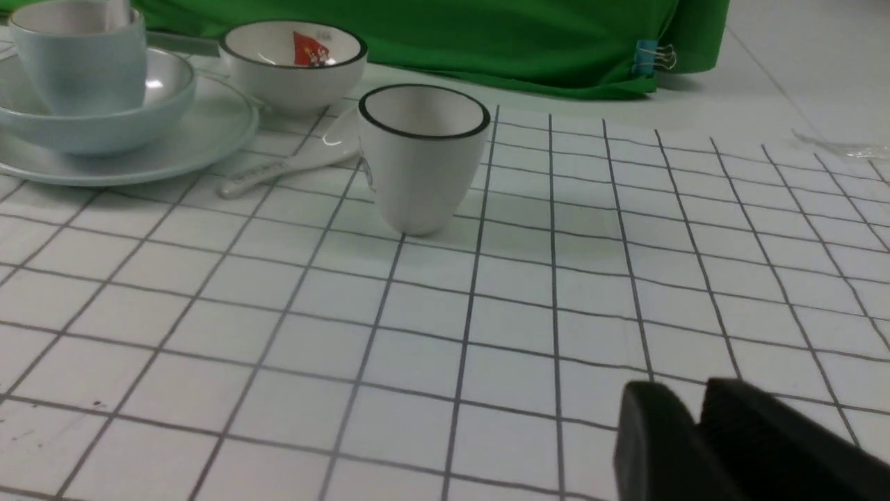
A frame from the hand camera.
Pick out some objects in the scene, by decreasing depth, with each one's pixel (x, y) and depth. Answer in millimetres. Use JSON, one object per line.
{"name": "blue binder clip", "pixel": [648, 56], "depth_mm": 621}
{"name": "green cloth", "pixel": [580, 49], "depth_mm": 616}
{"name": "white bowl", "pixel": [260, 58], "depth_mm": 525}
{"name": "white spoon", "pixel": [340, 142], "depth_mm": 466}
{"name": "light blue plate", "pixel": [220, 120], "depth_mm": 465}
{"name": "light blue bowl", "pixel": [171, 80], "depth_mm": 444}
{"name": "white cup", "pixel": [77, 67], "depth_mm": 376}
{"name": "white cup", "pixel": [423, 146], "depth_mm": 345}

